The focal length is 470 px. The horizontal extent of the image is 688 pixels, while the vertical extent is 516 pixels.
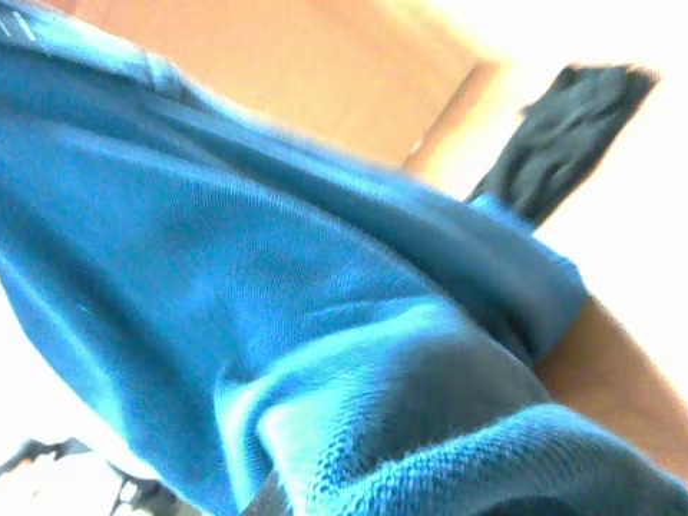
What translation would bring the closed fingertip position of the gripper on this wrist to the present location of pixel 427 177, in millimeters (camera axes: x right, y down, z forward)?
(142, -172, 694)

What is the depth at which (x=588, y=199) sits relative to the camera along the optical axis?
0.435m

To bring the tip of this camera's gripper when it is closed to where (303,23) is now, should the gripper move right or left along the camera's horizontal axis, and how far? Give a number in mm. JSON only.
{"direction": "left", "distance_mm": 73}

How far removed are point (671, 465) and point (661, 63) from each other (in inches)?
14.93

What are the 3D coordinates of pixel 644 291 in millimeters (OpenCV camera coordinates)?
(220, 25, 337)

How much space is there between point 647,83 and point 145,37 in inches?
29.58

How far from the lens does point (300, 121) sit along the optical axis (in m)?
0.872

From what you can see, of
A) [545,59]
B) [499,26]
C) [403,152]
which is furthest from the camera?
[403,152]

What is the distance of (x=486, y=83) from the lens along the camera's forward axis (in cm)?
78.4

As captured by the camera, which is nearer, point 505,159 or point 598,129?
point 598,129

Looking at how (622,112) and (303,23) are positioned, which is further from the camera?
(303,23)

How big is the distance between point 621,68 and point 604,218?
0.561 ft

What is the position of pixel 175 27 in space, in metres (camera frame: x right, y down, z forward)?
(-0.289, -0.395, 0.793)

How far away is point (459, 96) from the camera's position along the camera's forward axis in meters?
0.855

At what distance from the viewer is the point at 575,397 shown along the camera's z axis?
339 mm

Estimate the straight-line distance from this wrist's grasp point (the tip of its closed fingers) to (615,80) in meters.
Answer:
0.495

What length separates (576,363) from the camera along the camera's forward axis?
1.158ft

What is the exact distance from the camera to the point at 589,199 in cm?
43.3

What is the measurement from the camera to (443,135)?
2.710 feet

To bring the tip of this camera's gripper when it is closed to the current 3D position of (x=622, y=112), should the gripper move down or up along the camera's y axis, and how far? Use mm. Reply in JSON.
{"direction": "up", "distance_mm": 177}

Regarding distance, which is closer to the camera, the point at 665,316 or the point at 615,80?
the point at 665,316

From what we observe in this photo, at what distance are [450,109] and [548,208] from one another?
0.453 meters

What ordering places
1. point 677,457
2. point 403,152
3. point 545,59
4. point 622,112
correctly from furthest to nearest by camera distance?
point 403,152 → point 545,59 → point 622,112 → point 677,457

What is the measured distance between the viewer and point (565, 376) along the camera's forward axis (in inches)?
13.99

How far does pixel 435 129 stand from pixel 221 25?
424 millimetres

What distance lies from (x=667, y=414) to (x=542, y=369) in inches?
4.06

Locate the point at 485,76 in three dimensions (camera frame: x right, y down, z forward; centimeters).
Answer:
(24.6, -31.6, 80.5)
